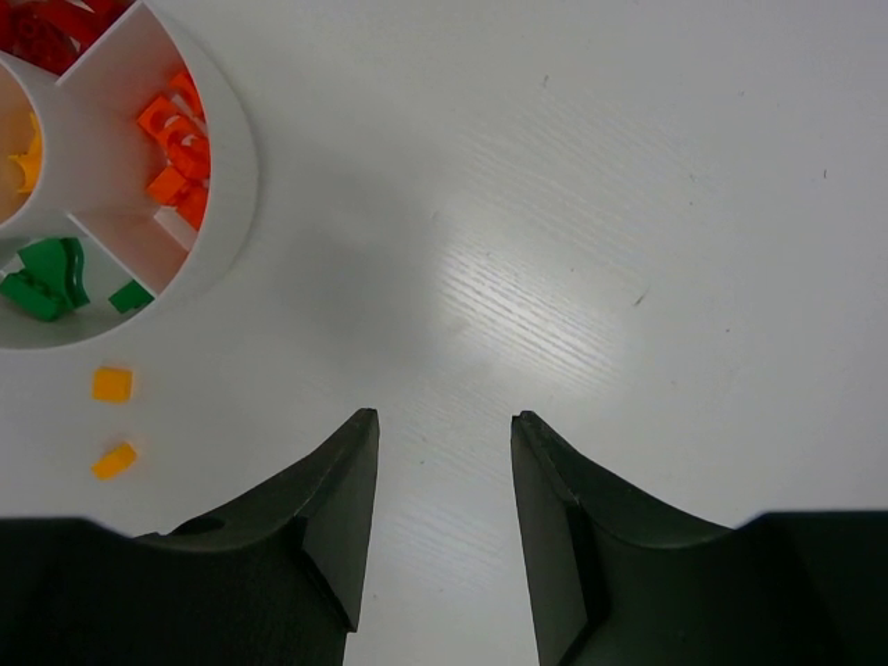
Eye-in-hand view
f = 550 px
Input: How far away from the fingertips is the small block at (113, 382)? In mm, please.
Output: About 233mm from the small block at (113, 382).
